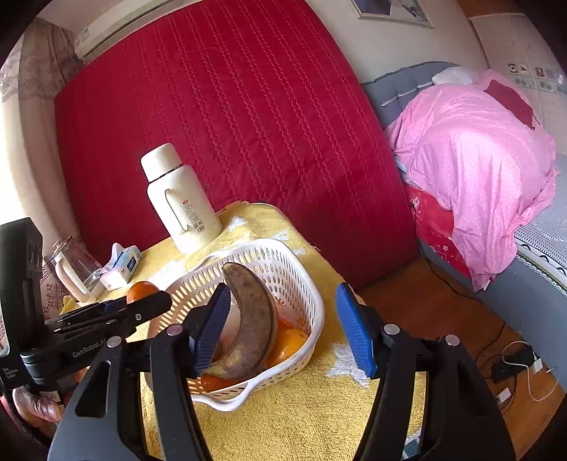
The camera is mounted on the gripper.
Query: Distance of the banana @ (x=253, y=319) from the lens?
a: 27.0 centimetres b: 80.2 centimetres c: 46.5 centimetres d: 15.7 centimetres
Result: d: 15.7 centimetres
Query: Which lies at the greater depth: the basket @ (x=315, y=301) or the surface at (x=417, y=254)?
a: the surface at (x=417, y=254) b: the basket @ (x=315, y=301)
Result: a: the surface at (x=417, y=254)
Query: Which is nearest the camera out of the held orange @ (x=142, y=289) and the surface at (x=138, y=155)?
a: the held orange @ (x=142, y=289) b: the surface at (x=138, y=155)
Result: a: the held orange @ (x=142, y=289)
Query: I need to know if the surface at (x=286, y=387) is closer than 10 centimetres to the camera.
a: No b: Yes
Result: a: No
Query: Range to the surface at (x=355, y=391)?
a: 19.4 centimetres b: 13.7 centimetres
Result: b: 13.7 centimetres
Query: How much greater is the camera distance to the surface at (x=223, y=231) than to the surface at (x=320, y=372)?
a: 16.8 centimetres b: 33.2 centimetres c: 8.5 centimetres
Result: b: 33.2 centimetres
Query: Could you estimate how far the surface at (x=381, y=186) is from the camera?
a: 98.5 centimetres b: 386.0 centimetres c: 195.0 centimetres
Result: a: 98.5 centimetres
